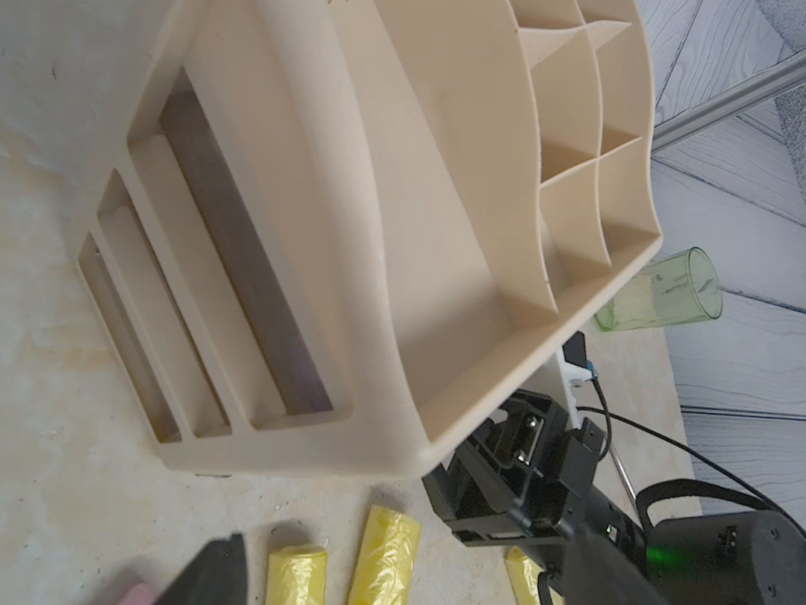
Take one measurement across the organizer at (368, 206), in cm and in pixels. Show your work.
True size ≈ 22.8 cm
Edge pixels: (110, 91), (637, 267)
Size in the image = sqrt((637 - 110)^2 + (267 - 91)^2) = 556 px
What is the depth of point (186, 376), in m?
0.241
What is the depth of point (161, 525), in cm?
31.2
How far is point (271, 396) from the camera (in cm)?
19.6
